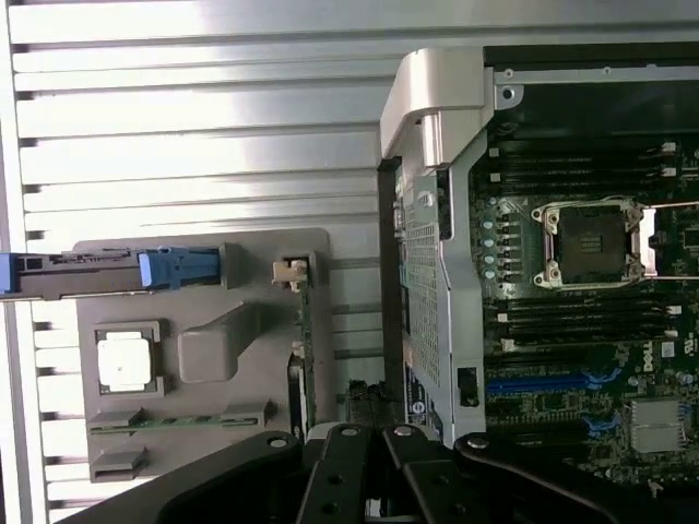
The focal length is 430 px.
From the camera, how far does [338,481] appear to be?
0.279ft

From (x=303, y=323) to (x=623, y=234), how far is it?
0.28 meters

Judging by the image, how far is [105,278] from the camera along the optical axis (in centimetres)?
22.0

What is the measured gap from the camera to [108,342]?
35.4cm

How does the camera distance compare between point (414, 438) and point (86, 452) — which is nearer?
point (414, 438)

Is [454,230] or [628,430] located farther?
[628,430]

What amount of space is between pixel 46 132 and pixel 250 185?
7.19 inches

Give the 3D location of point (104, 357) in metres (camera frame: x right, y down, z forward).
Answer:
(-0.203, 0.075, 0.354)

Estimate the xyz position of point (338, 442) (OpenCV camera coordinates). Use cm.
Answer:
(-0.2, 4.2, 10.1)

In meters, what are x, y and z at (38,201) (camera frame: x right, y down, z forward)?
(-0.270, -0.057, 0.371)

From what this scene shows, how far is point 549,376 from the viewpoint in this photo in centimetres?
36.8

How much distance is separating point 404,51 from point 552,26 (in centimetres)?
13.1

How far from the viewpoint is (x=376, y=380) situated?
0.38 m

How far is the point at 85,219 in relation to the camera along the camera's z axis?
0.37 m

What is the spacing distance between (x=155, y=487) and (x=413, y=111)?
193 millimetres

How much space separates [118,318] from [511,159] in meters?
0.36

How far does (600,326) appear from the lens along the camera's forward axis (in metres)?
0.37

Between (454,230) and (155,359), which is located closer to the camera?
(454,230)

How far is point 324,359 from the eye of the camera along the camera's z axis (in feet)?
1.24

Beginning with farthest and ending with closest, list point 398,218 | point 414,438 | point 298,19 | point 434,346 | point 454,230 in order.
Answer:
point 298,19, point 398,218, point 434,346, point 454,230, point 414,438

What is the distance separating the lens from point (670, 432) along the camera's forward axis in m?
0.37

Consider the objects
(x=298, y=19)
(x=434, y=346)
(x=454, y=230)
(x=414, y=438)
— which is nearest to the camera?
(x=414, y=438)

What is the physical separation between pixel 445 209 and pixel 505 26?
0.803 ft
